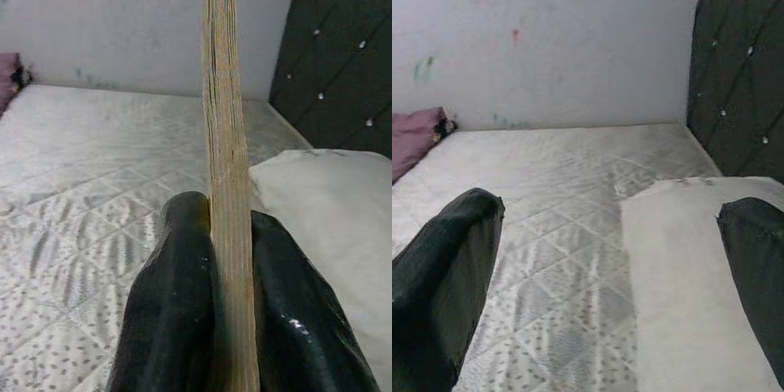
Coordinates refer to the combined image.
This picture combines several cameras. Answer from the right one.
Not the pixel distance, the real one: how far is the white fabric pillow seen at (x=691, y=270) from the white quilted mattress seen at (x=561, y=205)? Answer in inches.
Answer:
20.0 inches.
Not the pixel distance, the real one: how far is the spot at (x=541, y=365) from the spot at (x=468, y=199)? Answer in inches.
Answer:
19.3 inches.
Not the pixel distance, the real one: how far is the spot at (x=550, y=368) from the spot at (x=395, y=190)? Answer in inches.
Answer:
31.7 inches.
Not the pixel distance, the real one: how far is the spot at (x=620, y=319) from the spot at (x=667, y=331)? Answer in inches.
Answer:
6.7 inches.
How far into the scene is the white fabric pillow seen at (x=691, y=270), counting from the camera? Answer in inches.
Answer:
17.9 inches.
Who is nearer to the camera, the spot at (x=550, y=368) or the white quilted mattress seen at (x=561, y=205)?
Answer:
The spot at (x=550, y=368).
